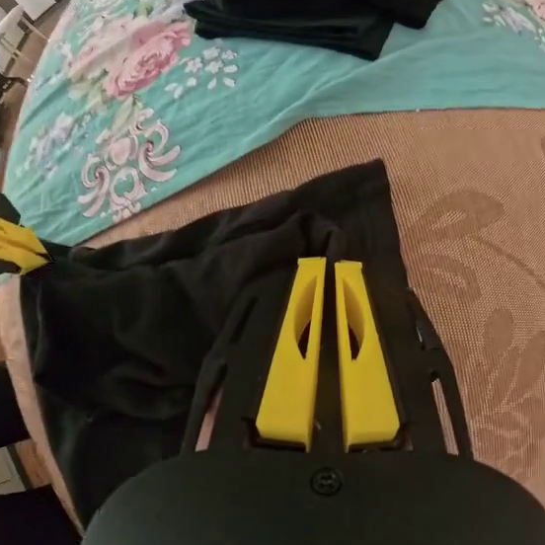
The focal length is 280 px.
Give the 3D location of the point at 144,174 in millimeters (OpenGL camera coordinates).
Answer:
(-116, 85, -228)

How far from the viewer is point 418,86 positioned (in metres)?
0.191

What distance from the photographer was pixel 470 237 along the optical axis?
0.174 m

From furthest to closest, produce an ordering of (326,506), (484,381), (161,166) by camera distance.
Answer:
(161,166), (484,381), (326,506)

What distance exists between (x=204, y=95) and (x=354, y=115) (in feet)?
0.459

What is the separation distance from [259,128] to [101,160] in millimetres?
163

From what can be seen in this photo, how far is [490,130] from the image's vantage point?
0.178 metres

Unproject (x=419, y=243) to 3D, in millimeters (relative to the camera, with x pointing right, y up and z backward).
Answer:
(105, 21, -181)

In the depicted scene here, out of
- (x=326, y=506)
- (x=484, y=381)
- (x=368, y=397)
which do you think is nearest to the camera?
(x=326, y=506)

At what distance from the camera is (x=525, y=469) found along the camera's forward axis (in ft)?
0.441

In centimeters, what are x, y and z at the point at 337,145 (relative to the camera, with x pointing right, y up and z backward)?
(4.9, 10.1, -20.2)

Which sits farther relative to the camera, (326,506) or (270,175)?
(270,175)

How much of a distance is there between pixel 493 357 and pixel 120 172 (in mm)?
353

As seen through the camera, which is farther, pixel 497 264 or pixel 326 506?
pixel 497 264

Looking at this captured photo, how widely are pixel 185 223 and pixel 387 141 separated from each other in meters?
0.175

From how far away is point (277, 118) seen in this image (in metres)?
0.204

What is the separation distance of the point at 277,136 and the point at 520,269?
0.226 m

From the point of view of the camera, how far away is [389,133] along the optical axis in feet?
0.641

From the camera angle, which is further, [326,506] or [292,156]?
[292,156]

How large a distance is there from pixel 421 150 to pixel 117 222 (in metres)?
0.264

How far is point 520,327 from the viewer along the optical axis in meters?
0.157

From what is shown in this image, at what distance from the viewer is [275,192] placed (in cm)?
20.4

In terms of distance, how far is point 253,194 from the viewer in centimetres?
20.9
